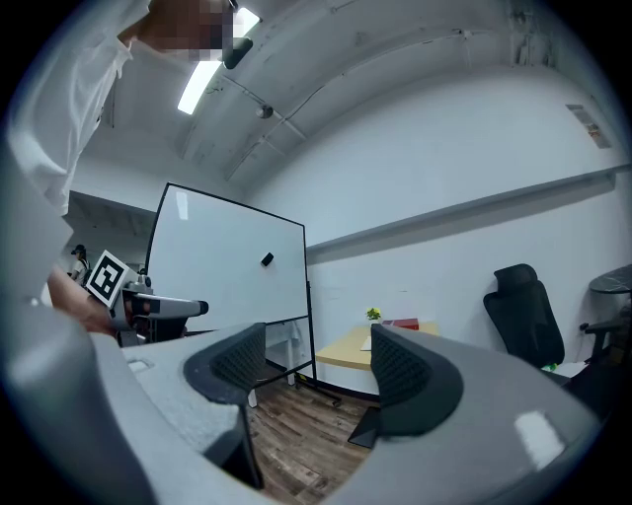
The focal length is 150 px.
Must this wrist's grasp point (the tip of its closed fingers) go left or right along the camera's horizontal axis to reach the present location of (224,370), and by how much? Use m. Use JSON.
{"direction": "left", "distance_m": 0.035}

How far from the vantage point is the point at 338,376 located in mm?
1143

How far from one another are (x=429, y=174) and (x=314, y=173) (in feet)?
3.849

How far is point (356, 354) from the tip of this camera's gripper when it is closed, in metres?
0.693

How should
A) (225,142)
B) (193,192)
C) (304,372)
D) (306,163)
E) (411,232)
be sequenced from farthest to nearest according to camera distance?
(225,142)
(306,163)
(304,372)
(411,232)
(193,192)

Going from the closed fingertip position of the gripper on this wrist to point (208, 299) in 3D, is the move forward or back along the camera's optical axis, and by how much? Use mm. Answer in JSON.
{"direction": "forward", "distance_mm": 651}

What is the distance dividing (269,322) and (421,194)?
139.9 cm

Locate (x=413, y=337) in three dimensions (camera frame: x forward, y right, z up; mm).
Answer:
(61, 49, -44)

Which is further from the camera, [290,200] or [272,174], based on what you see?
[272,174]

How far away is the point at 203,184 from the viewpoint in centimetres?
226.1

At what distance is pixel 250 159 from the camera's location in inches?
86.21

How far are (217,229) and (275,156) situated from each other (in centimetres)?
191.7

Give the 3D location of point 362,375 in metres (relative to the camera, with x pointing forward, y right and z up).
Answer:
(1.017, 0.394, -1.044)

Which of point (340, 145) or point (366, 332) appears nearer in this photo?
point (366, 332)

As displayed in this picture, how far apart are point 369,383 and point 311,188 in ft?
6.422

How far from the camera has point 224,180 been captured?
2578 millimetres

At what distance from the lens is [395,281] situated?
3.416 feet

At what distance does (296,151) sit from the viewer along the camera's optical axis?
6.408ft

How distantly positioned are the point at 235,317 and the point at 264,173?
2498mm

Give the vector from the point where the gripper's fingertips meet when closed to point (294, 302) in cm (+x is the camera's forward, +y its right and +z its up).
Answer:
(109.6, -16.9, -37.3)

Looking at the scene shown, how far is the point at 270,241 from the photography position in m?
1.187

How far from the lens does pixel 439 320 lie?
792mm

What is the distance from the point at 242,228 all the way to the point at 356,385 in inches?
63.50

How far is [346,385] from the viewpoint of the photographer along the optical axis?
108.1cm

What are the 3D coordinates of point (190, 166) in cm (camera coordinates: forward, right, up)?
(206.6, -232.3, 157.1)

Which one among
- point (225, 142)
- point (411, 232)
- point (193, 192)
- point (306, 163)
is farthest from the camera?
point (225, 142)

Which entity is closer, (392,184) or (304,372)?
(392,184)
